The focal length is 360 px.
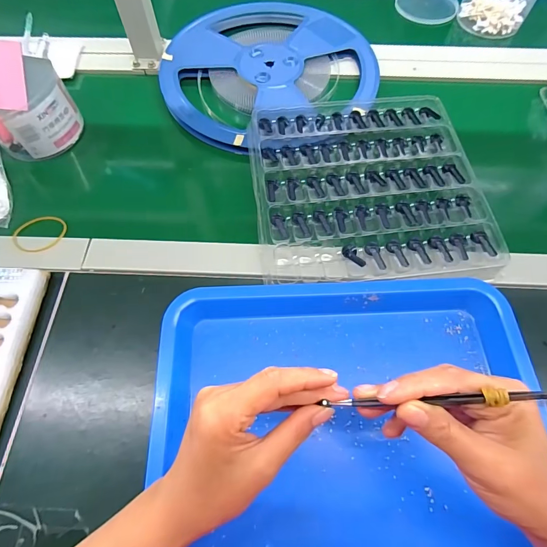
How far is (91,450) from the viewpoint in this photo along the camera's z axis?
325mm

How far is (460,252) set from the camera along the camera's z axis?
0.381 metres

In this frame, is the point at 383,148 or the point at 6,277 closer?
the point at 6,277

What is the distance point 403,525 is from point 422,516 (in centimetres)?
1.7

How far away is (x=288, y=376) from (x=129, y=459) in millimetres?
189

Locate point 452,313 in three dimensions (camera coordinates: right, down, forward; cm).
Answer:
(18.4, 4.0, 37.2)

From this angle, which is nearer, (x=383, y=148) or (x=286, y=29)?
(x=383, y=148)

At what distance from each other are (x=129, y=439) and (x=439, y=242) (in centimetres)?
36.1

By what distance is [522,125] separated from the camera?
57.3 cm

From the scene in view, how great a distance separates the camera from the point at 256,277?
0.395 m

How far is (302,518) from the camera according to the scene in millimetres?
308

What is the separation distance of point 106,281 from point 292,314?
8.14 inches

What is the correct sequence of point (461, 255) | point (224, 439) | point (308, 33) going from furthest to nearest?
point (308, 33), point (461, 255), point (224, 439)

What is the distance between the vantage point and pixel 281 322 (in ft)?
1.197

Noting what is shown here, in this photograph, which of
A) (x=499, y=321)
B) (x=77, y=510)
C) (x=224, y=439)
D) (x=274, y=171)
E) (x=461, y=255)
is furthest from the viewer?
(x=274, y=171)

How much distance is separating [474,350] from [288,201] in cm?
24.3

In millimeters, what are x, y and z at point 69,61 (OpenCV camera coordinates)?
(-312, -325, 529)

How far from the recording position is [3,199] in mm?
434

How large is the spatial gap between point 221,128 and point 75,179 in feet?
0.827

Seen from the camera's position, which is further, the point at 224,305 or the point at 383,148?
the point at 383,148

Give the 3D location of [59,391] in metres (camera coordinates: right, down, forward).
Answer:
(-0.202, 0.110, 0.347)

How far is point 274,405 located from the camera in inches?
9.49

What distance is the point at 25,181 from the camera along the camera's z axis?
0.508 metres
